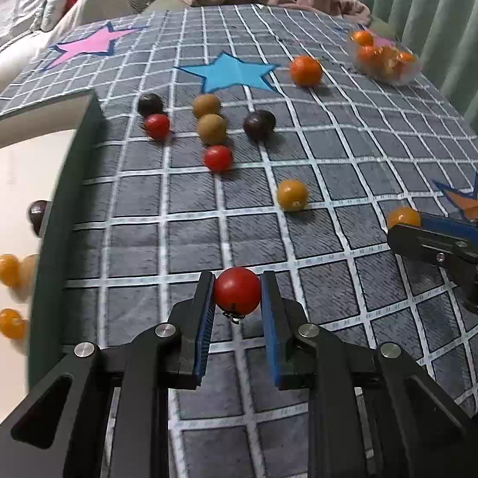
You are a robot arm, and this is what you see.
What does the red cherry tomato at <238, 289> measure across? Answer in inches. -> 0.8 in
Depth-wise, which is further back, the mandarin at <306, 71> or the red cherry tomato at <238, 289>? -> The mandarin
